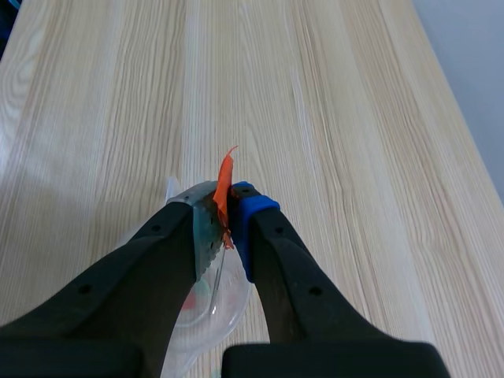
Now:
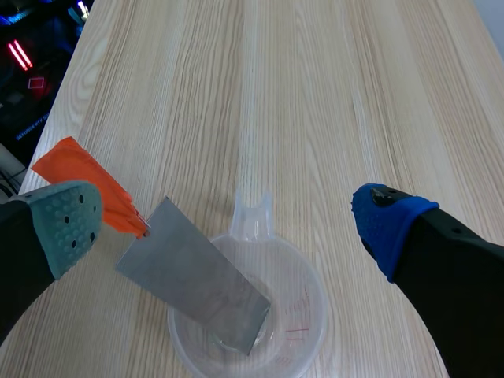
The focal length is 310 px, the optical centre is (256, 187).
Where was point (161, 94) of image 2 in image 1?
[103, 86]
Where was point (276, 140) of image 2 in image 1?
[218, 128]
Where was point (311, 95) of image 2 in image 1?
[252, 83]
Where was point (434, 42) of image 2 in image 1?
[370, 31]
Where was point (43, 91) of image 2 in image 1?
out of view
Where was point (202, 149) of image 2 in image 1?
[145, 139]
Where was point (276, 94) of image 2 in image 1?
[218, 83]
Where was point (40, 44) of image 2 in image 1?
out of view
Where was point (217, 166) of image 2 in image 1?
[161, 155]
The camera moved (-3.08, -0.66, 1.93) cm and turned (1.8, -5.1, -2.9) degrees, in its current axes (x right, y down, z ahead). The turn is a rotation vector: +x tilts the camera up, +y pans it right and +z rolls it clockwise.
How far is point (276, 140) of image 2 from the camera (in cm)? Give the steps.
Match in image 1: (218, 128)
Lens distortion: small
With the camera's turn undone = (218, 128) rotated by (-1.8, 5.1, 2.9) degrees = (249, 137)
Parallax in x = 249 − 276 = -27 px
Pixels from centre = 249 − 256 = -7 px
Depth = (focal length × move right − pixels from centre × move ahead) / parallax = (310 × (-3.08) − (-7) × 1.93) / (-27) = (-954.8 − (-13.51)) / (-27) = -941.29 / (-27) = 34.9 cm
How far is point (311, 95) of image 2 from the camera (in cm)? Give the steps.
Match in image 1: (252, 83)
Lens distortion: small
With the camera's turn undone = (252, 83) rotated by (-1.8, 5.1, 2.9) degrees = (285, 94)
Parallax in x = 285 − 311 = -26 px
Pixels from centre = 285 − 256 = 29 px
Depth = (focal length × move right − pixels from centre × move ahead) / parallax = (310 × (-3.08) − 29 × 1.93) / (-26) = (-954.8 − 55.97) / (-26) = -1010.77 / (-26) = 38.9 cm
